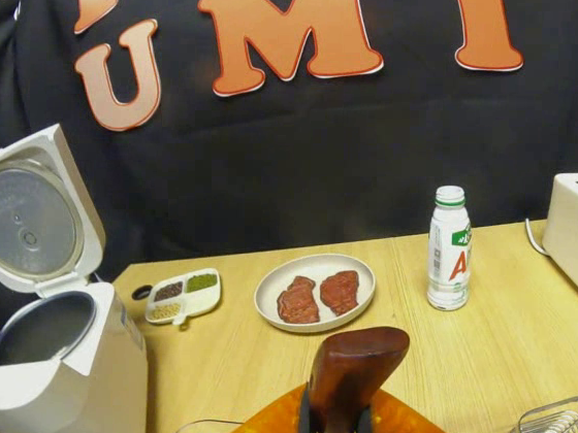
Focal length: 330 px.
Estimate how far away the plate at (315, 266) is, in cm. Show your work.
True size: about 20.6 cm
Edges: (255, 305), (374, 282)
Apparent size = sqrt((374 - 255)^2 + (305 - 282)^2) = 121 px
Distance = focal length * true size / apparent size = 330 * 20.6 / 121 = 56.2 cm
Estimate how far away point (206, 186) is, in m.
0.719
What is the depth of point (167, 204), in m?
0.740
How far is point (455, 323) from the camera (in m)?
0.430
